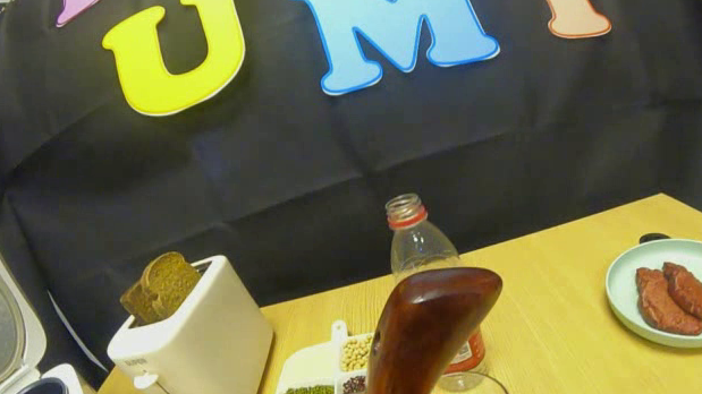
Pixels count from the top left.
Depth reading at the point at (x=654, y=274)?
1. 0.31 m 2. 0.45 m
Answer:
1. 0.31 m
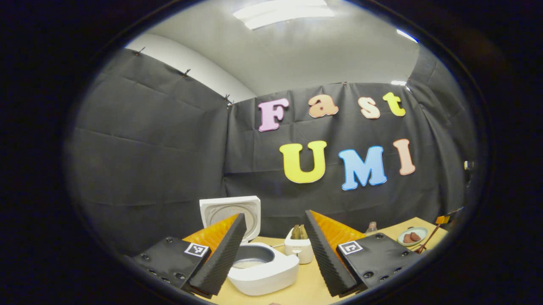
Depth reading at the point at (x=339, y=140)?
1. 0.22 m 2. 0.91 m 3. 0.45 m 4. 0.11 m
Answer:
2. 0.91 m
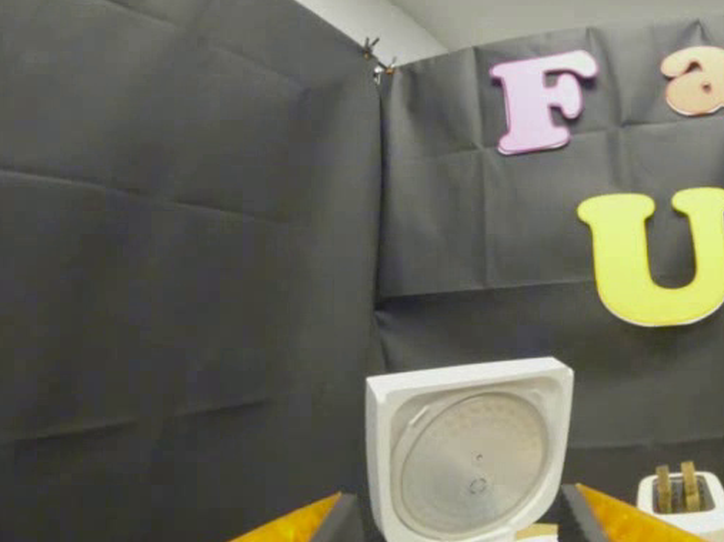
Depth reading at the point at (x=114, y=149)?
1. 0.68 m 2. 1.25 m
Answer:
1. 0.68 m
